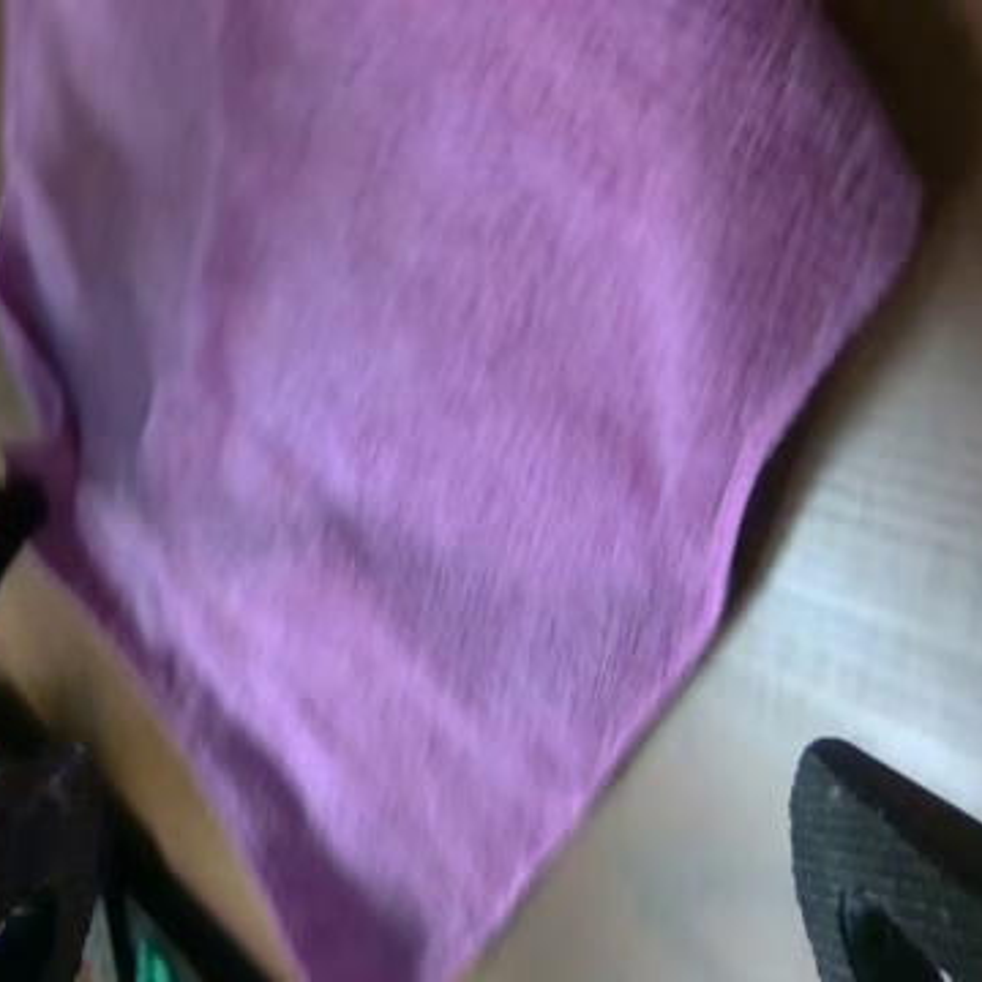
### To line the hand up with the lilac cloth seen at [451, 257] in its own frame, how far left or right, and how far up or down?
Right 3 mm and up 39 mm.

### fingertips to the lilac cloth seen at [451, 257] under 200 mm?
Yes.

